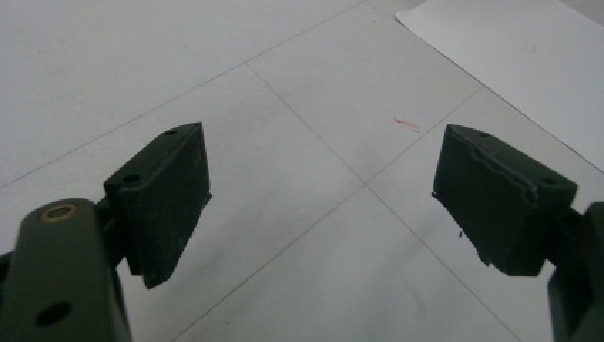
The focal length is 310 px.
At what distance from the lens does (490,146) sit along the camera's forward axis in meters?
0.081

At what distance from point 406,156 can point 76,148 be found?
0.151 metres

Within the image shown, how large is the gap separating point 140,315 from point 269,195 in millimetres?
64

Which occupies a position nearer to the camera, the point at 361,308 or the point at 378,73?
the point at 361,308

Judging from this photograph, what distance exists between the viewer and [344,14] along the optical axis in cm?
19.2

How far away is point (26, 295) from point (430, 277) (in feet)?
0.398

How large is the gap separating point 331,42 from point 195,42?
77 millimetres

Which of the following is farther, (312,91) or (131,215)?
(312,91)

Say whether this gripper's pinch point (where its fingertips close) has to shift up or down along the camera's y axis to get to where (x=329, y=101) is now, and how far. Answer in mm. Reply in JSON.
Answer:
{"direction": "up", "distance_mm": 31}

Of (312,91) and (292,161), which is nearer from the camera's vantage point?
(292,161)

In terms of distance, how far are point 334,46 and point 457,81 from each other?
72 millimetres

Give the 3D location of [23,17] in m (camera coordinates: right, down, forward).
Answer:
(-0.155, -0.085, 0.171)

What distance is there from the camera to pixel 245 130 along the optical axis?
0.485ft

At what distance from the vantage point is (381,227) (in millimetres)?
130

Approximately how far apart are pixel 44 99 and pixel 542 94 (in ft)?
0.852

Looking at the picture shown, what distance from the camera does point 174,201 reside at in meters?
0.081

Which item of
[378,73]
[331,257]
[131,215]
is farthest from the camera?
[378,73]

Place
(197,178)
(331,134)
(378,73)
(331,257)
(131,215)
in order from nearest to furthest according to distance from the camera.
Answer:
(131,215) < (197,178) < (331,257) < (331,134) < (378,73)

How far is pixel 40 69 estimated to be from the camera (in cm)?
15.6

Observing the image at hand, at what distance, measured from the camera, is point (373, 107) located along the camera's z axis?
15.9cm

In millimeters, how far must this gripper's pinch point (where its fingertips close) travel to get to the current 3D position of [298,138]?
42

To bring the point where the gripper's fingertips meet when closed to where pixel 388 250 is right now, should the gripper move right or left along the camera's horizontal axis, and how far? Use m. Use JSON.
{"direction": "right", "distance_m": 0.030}

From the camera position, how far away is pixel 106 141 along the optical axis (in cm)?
14.0

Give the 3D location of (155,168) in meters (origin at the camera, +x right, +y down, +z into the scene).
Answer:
(-0.035, -0.001, 0.074)

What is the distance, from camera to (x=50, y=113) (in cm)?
14.4

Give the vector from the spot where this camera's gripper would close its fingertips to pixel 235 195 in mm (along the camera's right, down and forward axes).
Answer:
(-33, 15, 25)

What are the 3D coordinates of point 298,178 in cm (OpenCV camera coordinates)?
(-0.2, 0.3, 13.8)
